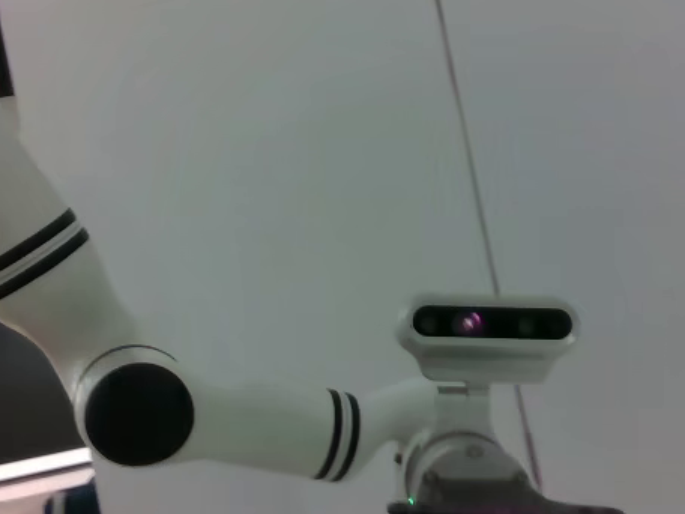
Comparing the spot at <475, 95> with the spot at <250, 414>, the object at greater depth is the spot at <475, 95>.
Relative to the camera, the spot at <50, 441> sits at a depth of 3.05 m.
Relative to the camera, the spot at <87, 50> sits at a depth of 0.86 m.
The scene depth at the spot at <152, 513> is 0.84 m.
From the lens, the spot at <582, 54> is about 0.85 m away.
The real-world distance between the spot at <250, 414> and the spot at <214, 359> is approximately 0.29 m.
From the spot at <50, 441> to the spot at <87, 50> it is 2.45 m.
Measured from the camera, the spot at <214, 359> is 0.84 m away.
